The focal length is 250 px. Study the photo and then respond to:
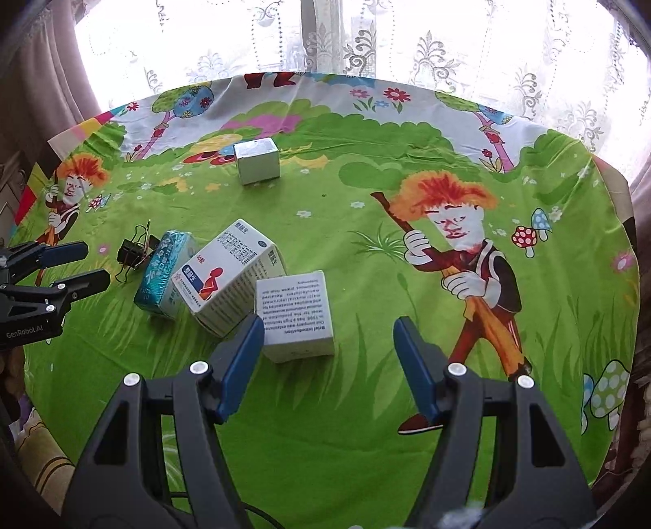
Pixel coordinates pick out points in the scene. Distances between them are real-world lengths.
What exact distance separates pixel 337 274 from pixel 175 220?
18.3cm

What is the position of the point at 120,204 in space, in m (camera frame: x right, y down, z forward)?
(-0.294, -0.067, 0.256)

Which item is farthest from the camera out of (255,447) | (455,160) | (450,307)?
(455,160)

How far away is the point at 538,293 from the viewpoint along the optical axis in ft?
0.554

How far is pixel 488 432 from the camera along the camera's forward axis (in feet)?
0.358

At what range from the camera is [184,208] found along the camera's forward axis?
0.792 ft

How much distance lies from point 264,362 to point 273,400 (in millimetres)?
26

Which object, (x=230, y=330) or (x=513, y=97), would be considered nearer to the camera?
(x=230, y=330)

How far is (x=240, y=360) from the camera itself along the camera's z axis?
0.084 meters

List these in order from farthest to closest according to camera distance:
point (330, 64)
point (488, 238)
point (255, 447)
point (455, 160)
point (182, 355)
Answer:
point (330, 64) → point (455, 160) → point (488, 238) → point (182, 355) → point (255, 447)

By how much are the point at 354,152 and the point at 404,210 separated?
10.9 centimetres

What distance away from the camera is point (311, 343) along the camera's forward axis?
0.406 feet

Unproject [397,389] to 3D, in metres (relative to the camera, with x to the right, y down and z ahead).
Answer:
(0.043, 0.086, 0.136)

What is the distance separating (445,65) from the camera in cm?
31.2

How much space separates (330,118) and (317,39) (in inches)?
7.60

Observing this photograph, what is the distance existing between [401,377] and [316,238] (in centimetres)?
12.9

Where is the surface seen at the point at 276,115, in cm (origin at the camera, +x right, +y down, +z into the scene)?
(-8.3, -21.6, 34.7)

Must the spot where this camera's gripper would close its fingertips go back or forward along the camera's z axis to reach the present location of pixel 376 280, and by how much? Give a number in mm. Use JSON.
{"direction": "forward", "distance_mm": 56}

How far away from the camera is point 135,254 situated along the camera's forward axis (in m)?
0.184

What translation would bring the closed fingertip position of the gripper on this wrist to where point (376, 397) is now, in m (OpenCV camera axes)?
(0.028, 0.053, 0.005)

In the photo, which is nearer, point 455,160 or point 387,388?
point 387,388

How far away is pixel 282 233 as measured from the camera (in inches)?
8.45

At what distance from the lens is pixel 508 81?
0.291 m

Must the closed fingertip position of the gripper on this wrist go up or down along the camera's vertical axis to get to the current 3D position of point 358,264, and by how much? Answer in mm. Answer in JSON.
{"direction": "up", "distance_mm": 27}

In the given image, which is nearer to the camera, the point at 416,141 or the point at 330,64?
the point at 416,141

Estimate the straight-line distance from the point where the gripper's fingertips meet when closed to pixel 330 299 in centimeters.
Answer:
4.8

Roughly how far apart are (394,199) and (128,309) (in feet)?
0.903
